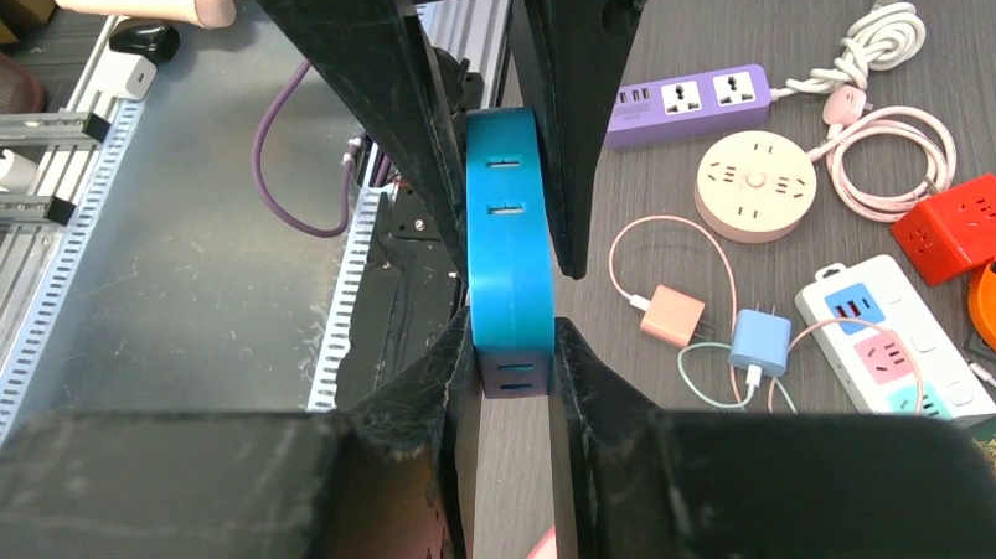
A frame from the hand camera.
Is a leftward move in the image the correct choice for getting from the red cube socket to the blue plug? yes
If horizontal pixel positions are counted from the image's right edge, is the white power strip's value smaller or larger than the gripper's? smaller
If this image were mirrored left-to-right, would the red cube socket then be to the right or left of the blue plug? left
Where, left or right, would the white power strip be in a top-bottom flipped copy of the picture? right
